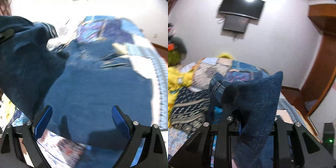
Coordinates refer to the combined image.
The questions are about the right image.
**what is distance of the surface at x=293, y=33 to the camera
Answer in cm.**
About 125.5 cm

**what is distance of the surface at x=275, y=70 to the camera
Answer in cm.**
About 168.5 cm

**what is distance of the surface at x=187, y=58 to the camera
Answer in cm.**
About 113.5 cm

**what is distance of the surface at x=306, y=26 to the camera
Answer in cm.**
About 116.4 cm

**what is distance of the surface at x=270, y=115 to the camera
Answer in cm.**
About 6.6 cm

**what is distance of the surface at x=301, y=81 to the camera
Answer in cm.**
About 204.0 cm

